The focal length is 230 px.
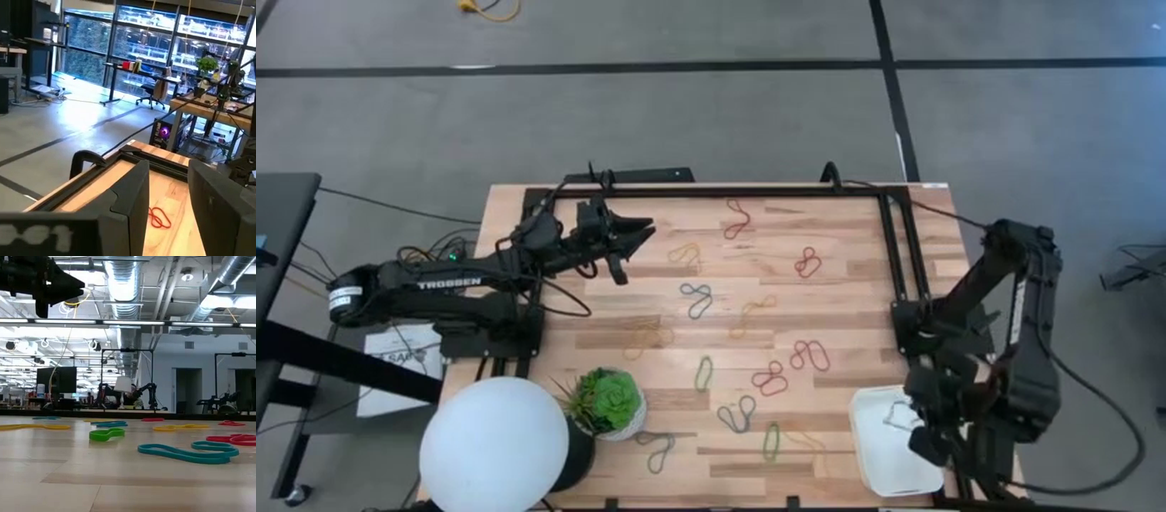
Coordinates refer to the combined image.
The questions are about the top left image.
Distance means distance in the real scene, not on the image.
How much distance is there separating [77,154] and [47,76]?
467.7cm

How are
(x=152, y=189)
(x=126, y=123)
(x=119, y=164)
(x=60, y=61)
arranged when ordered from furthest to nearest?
(x=60, y=61) > (x=126, y=123) > (x=119, y=164) > (x=152, y=189)

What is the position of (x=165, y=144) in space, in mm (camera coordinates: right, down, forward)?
(435, 193, 2634)

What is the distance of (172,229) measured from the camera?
1.596 ft

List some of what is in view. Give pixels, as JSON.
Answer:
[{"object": "red band", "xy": [159, 217]}]

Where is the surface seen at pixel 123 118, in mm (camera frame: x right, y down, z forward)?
(-60, -172, 4188)

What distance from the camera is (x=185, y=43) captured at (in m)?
4.54

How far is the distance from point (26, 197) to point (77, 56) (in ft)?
14.24

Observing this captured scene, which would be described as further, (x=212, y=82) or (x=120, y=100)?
(x=120, y=100)

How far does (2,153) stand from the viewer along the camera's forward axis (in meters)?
2.40

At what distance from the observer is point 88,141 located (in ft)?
9.85

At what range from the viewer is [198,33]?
14.478ft

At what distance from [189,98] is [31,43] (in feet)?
10.03

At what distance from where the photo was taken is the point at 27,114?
3.55 metres

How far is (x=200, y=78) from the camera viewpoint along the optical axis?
2.81 meters

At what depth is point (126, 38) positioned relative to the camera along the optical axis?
16.387 feet

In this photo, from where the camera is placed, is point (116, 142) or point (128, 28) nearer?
point (116, 142)

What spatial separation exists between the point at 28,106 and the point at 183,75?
2.72m
